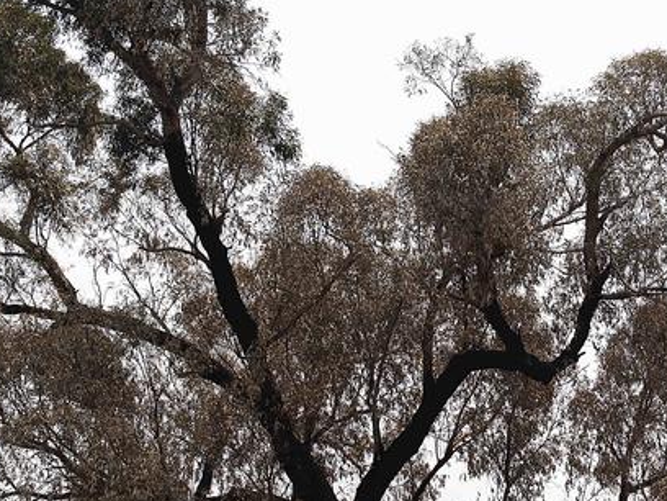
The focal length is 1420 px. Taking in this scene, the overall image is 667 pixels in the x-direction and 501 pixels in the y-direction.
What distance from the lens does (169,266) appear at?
2118 centimetres

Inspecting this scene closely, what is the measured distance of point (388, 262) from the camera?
1863 centimetres

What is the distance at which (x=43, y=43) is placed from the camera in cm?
2064

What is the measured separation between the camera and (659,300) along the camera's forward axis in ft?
62.2

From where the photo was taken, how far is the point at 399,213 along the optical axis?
61.4 ft

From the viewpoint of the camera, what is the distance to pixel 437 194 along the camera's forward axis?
696 inches

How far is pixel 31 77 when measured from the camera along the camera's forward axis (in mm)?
20500

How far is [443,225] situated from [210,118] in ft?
14.0

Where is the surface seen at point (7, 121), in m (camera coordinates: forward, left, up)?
(21.20, 4.65, 1.81)

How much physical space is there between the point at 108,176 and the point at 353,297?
5076mm

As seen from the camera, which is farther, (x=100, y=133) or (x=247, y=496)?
(x=100, y=133)

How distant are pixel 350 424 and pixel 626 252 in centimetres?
449

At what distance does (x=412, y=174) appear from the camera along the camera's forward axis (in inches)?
709

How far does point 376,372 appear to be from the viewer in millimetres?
19076

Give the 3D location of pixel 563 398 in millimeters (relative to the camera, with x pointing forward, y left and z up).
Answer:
(20209, -3321, -2132)

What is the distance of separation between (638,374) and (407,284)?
3.73 m

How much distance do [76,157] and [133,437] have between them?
5393mm

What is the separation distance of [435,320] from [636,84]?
4.06 metres

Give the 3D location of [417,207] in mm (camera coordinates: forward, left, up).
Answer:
(18088, -1081, 545)
